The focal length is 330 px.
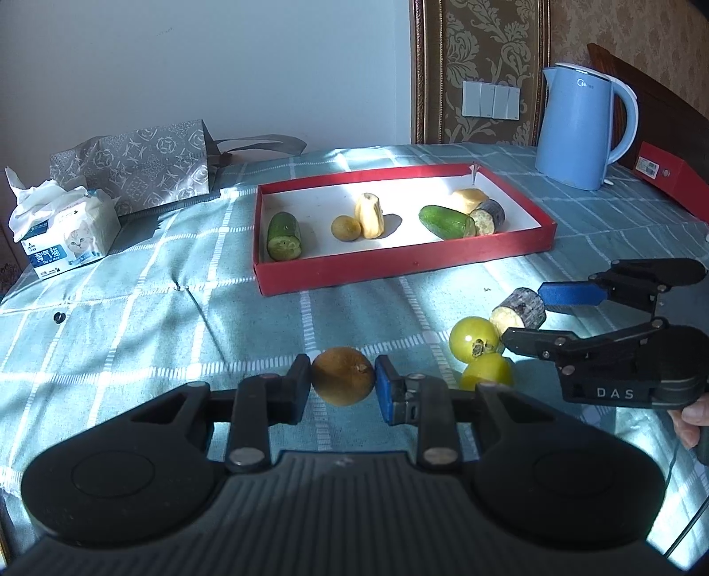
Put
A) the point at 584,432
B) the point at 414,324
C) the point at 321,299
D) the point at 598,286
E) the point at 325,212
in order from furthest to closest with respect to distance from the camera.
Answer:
the point at 325,212 → the point at 321,299 → the point at 414,324 → the point at 598,286 → the point at 584,432

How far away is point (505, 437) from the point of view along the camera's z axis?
0.061 m

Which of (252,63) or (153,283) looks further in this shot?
(252,63)

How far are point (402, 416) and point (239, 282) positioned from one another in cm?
23.5

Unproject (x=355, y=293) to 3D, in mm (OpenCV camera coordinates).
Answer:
(10, 10, 283)

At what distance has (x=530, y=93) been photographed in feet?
2.168

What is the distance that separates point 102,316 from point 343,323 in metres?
0.242

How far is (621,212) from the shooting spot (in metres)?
0.411

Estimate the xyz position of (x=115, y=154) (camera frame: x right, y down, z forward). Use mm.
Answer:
(-350, -195, 392)

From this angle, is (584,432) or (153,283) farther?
(153,283)

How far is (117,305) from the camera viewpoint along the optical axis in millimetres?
278

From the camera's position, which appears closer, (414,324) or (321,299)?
(414,324)

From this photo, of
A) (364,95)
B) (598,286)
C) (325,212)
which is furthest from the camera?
(364,95)

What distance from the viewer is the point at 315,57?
618 millimetres

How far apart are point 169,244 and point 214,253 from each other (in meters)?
0.076

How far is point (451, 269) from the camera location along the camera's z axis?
30.2cm

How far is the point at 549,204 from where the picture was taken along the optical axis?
1.376ft

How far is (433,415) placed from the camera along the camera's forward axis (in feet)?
0.254

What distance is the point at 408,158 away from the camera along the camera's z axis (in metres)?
0.566

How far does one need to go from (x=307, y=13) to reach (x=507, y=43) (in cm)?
48.0

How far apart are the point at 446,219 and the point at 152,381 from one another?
0.306 m

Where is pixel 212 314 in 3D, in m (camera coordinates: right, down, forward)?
(-0.112, 0.029, 0.266)

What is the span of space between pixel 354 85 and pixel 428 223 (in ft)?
1.706
